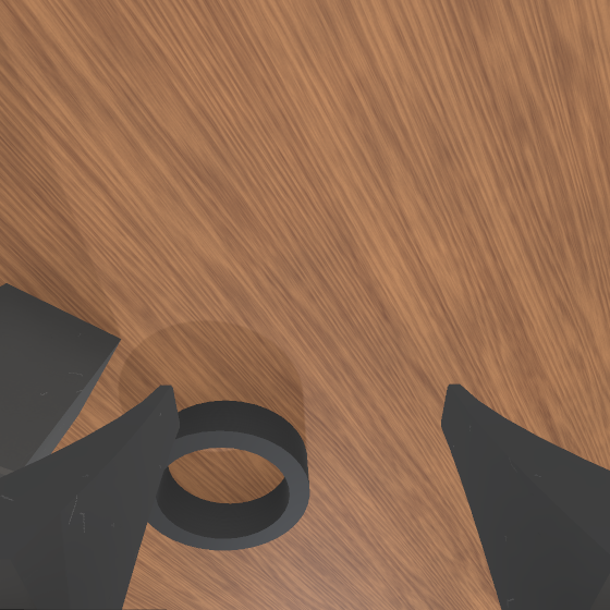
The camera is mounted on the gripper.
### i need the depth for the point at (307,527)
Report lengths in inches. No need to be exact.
11 in

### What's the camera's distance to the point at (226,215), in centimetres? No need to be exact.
17 cm

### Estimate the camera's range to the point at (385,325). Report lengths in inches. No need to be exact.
8 in

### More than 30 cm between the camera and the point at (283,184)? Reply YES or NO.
NO

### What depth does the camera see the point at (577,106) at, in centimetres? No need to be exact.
16 cm

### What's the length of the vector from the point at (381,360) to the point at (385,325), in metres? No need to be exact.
0.02 m

